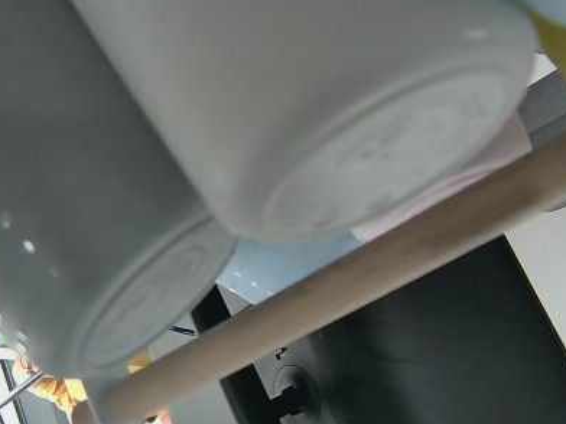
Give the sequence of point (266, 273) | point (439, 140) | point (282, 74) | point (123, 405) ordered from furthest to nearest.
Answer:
1. point (266, 273)
2. point (123, 405)
3. point (439, 140)
4. point (282, 74)

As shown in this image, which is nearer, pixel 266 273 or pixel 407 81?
pixel 407 81

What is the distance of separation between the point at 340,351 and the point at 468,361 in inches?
5.18

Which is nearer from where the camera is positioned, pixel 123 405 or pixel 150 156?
pixel 150 156

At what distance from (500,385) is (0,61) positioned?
502 mm

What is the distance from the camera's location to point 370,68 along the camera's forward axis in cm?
8.5

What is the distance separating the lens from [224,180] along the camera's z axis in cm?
9.7

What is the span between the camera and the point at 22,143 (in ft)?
0.389

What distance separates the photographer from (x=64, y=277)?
118 millimetres

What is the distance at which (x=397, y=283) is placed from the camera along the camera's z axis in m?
0.162

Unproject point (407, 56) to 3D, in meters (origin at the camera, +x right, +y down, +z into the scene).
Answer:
(0.016, -0.020, 0.085)

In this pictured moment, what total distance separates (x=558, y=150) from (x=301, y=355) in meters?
0.562

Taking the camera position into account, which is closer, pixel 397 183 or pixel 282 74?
pixel 282 74

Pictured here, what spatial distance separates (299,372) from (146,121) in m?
0.589

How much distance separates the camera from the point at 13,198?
0.385 feet

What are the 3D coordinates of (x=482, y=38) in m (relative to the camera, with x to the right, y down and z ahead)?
(0.026, -0.023, 0.089)

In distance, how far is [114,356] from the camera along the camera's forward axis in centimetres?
15.0

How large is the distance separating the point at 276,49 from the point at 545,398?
502mm

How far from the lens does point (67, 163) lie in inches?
4.66

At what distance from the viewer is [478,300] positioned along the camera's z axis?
1.806 ft

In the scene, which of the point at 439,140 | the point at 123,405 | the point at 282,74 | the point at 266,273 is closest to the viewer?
the point at 282,74

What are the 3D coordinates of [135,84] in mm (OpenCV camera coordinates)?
(-24, -21, 107)
